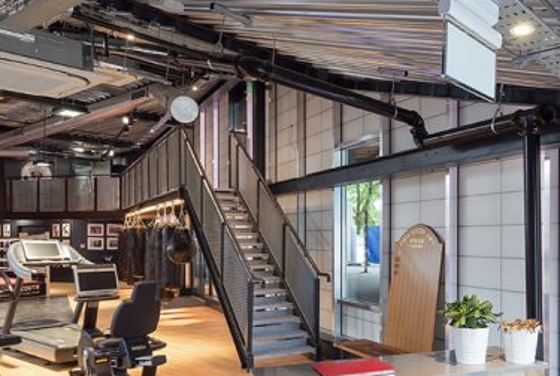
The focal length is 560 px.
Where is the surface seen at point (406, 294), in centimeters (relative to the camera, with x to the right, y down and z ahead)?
(162, 136, 691)

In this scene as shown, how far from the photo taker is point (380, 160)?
24.3ft

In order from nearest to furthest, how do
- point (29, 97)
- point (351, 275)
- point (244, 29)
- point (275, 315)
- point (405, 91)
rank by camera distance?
1. point (244, 29)
2. point (405, 91)
3. point (275, 315)
4. point (351, 275)
5. point (29, 97)

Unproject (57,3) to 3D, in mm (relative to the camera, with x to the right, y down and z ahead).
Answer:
(-1175, -997, 3563)

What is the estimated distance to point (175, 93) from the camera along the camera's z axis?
30.2ft

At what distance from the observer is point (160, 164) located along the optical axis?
420 inches

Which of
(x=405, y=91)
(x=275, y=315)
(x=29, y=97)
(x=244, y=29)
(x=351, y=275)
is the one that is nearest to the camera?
(x=244, y=29)

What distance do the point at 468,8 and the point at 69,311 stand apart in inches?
534

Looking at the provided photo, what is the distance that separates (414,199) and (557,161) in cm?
245

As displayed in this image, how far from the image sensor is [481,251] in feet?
19.2

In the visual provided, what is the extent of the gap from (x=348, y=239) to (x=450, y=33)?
7179 mm

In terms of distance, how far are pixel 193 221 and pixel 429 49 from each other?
5.16 meters

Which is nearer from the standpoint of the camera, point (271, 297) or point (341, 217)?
point (271, 297)

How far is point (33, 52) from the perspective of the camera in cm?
441

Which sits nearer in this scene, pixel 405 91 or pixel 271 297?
pixel 405 91

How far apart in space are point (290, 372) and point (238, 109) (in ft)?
37.5

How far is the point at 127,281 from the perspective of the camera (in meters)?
18.0

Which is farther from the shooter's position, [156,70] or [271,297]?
[156,70]

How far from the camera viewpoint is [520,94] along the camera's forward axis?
4.67 metres

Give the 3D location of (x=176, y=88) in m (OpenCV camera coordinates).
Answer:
(-1.50, -1.51, 9.52)

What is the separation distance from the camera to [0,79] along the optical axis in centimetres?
495

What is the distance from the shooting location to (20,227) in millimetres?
19126

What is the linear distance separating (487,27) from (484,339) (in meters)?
1.36
